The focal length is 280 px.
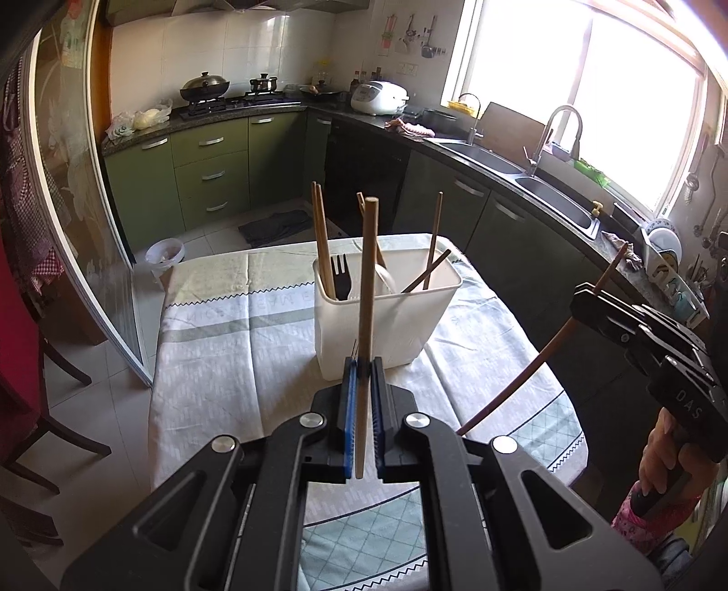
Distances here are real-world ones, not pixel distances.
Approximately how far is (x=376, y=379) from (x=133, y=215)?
178.6 centimetres

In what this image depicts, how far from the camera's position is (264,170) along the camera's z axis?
5.267 ft

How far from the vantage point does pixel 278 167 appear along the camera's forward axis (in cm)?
165.0

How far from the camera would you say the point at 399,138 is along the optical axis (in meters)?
1.062

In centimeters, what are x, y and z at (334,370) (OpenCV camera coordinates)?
(-3.3, 8.6, 32.5)

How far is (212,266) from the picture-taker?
460mm

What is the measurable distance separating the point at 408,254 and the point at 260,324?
0.235 metres

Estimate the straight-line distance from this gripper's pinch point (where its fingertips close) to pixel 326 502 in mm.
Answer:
219

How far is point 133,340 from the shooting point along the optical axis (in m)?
0.912

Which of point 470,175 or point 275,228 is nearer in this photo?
point 470,175

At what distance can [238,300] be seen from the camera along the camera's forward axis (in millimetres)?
416

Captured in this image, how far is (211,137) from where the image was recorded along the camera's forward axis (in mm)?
1216

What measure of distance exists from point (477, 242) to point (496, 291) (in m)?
0.208

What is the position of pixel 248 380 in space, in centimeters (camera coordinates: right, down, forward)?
(-14.6, 10.5, 32.8)

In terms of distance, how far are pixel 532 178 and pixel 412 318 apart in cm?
117.9

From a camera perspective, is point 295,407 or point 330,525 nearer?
point 330,525

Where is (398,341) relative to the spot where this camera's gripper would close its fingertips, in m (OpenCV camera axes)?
(0.042, 0.015, 0.186)

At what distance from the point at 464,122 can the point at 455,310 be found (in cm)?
138.7

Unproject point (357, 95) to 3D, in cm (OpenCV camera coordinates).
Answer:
(-2.6, -117.7, 131.4)

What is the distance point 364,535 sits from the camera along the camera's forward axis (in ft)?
0.717

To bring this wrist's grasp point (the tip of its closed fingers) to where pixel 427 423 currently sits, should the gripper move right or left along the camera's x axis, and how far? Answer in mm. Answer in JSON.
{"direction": "right", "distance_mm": 20}

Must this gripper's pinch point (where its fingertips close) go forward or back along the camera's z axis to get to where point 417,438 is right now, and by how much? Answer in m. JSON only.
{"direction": "back", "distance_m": 0.058}

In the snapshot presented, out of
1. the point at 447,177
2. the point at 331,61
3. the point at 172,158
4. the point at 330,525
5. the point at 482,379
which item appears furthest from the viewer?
the point at 331,61

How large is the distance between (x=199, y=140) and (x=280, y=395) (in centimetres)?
153.6

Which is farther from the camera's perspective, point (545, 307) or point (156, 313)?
point (156, 313)

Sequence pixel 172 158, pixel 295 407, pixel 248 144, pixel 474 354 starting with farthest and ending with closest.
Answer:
pixel 248 144
pixel 172 158
pixel 474 354
pixel 295 407

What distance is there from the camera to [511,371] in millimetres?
396
